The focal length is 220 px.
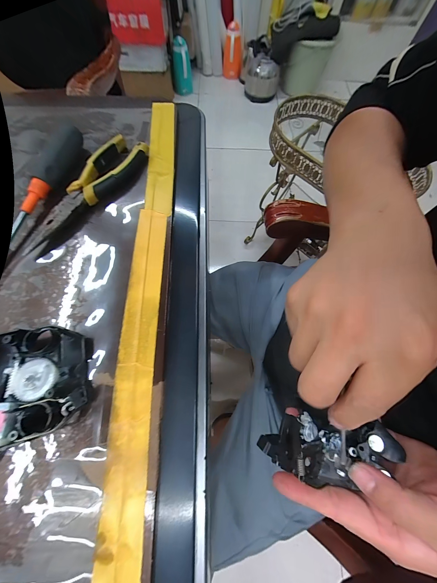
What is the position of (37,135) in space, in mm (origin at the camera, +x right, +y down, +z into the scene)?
(-269, -232, 320)

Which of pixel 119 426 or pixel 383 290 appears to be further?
pixel 119 426

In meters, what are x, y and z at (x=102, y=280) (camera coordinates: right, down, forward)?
(-0.125, -0.012, 0.232)

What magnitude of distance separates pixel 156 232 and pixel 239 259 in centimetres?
99.1

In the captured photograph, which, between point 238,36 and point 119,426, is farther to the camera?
point 238,36

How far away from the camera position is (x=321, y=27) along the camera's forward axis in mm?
1608

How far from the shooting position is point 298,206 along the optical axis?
0.41m

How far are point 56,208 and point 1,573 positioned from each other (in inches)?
12.41

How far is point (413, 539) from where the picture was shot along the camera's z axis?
0.481 feet

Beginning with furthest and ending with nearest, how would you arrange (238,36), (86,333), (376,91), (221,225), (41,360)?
1. (238,36)
2. (221,225)
3. (376,91)
4. (86,333)
5. (41,360)

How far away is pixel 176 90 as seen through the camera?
1.79m

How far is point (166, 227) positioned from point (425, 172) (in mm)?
315

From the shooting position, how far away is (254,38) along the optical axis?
1793 mm

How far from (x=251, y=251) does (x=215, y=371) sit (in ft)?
2.19

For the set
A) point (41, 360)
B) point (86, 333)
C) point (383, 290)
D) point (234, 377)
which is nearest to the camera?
point (383, 290)

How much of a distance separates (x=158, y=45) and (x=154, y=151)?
2100mm

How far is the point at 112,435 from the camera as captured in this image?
0.601 feet

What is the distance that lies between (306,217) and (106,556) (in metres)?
0.47

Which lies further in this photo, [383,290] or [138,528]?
[138,528]

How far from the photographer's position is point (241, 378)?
94.2 centimetres

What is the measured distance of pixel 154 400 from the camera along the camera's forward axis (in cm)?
19.5

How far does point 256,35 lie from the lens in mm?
1770

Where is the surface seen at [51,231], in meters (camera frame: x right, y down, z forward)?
(-0.187, -0.068, 0.242)
